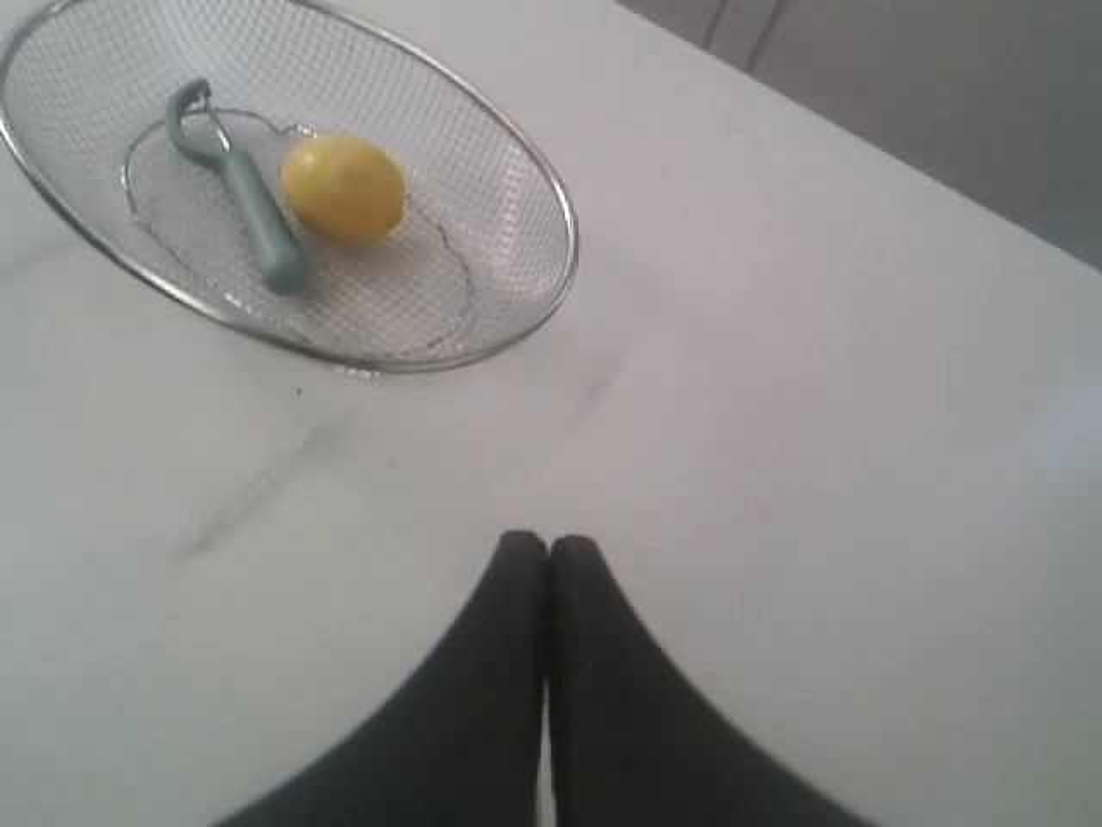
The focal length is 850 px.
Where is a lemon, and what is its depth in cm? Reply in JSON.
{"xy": [341, 185], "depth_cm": 43.9}
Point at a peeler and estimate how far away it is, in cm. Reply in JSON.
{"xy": [281, 259], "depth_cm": 43.1}
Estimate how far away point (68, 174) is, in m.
0.462
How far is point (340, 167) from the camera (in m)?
0.439
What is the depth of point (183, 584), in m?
0.356
